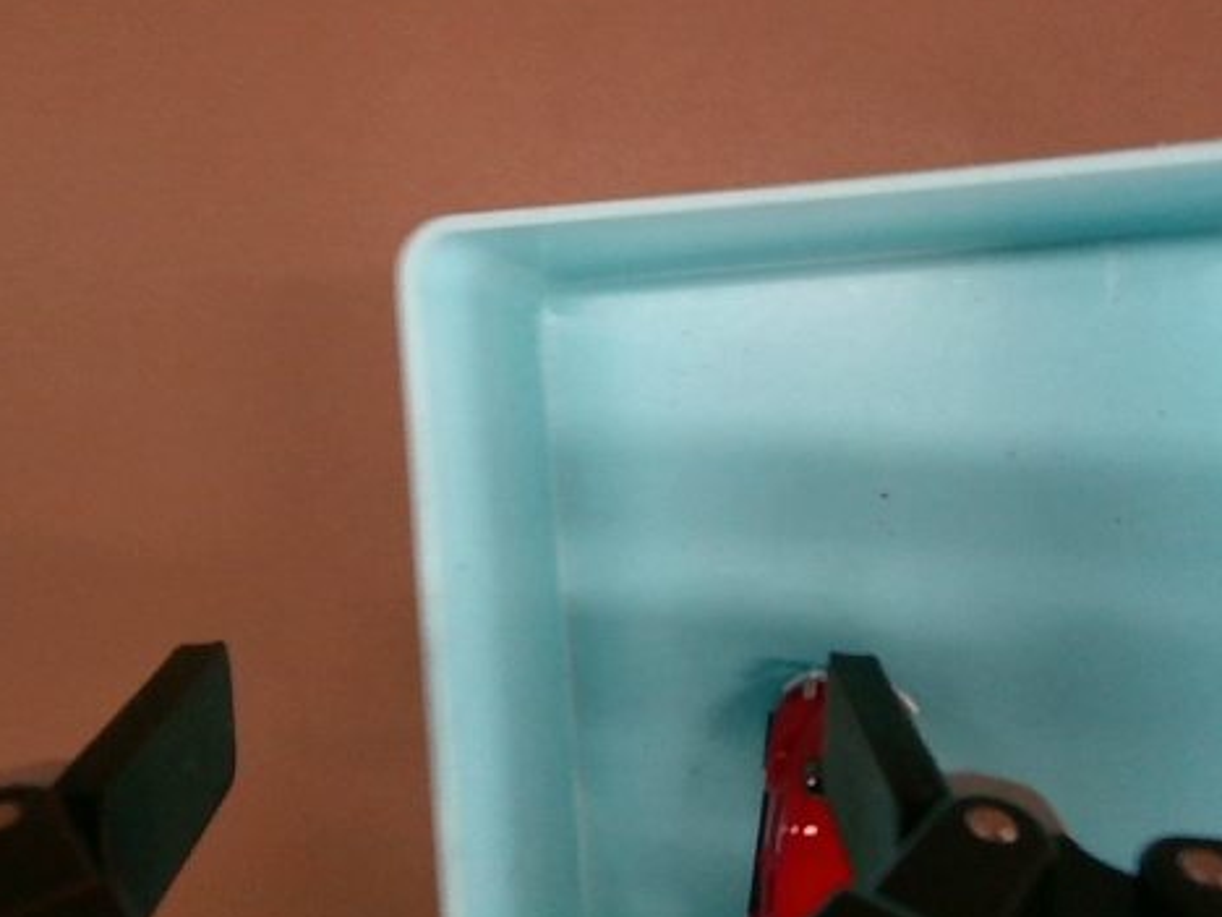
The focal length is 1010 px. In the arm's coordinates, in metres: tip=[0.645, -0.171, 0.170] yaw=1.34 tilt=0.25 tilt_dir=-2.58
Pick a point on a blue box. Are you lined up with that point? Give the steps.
Blue box: pixel (1064, 437)
Spot straight below the gripper: (660, 519)
Error right in the picture ≈ 0.126 m
Error up in the picture ≈ 0.026 m
Picture right, in the arm's axes = (cos(yaw), sin(yaw)) = (cos(1.34), sin(1.34)) = (0.229, 0.973)
Picture up, in the arm's axes = (-sin(yaw), cos(yaw)) = (-0.973, 0.229)
Move = error right × picture right + error up × picture up = 0.126 × (0.229, 0.973) + 0.026 × (-0.973, 0.229) = (0.004, 0.129) m
Target = tip + move = (0.645, -0.171) + (0.004, 0.129) = (0.649, -0.042) m
Distance to move = √(0.004² + 0.129²) = 0.129 m
Lined up (within 0.02 m)? 0.129 ≥ 0.02, so no
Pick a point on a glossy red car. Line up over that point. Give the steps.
Glossy red car: pixel (802, 868)
Spot straight below the gripper: (660, 519)
Error right in the picture ≈ 0.043 m
Error up in the picture ≈ -0.092 m
Picture right, in the arm's axes = (cos(yaw), sin(yaw)) = (cos(1.34), sin(1.34)) = (0.229, 0.973)
Picture up, in the arm's axes = (-sin(yaw), cos(yaw)) = (-0.973, 0.229)
Move = error right × picture right + error up × picture up = 0.043 × (0.229, 0.973) + (-0.092) × (-0.973, 0.229) = (0.099, 0.021) m
Target = tip + move = (0.645, -0.171) + (0.099, 0.021) = (0.744, -0.150) m
Distance to move = √(0.099² + 0.021²) = 0.101 m
Lined up to begin with (within 0.02 m)? 0.101 ≥ 0.02, so no
